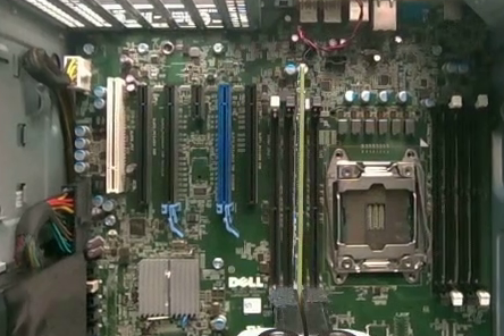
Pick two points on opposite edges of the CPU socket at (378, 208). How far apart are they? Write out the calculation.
Real size ≈ 8.5 cm
Opposite edges: (378, 161), (378, 273)
Size in the image = 273 - 161 = 112 px
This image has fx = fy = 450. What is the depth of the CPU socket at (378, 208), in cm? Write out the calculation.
Distance from the camera = focal length * real size / size in the image = 450 * 8.5 / 112 = 34.2 cm
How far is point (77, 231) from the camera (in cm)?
32.1
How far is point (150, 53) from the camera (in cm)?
34.8
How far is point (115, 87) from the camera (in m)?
0.333
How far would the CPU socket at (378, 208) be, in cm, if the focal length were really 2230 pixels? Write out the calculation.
Distance from the camera = focal length * real size / size in the image = 2230 * 8.5 / 112 = 169.2 cm
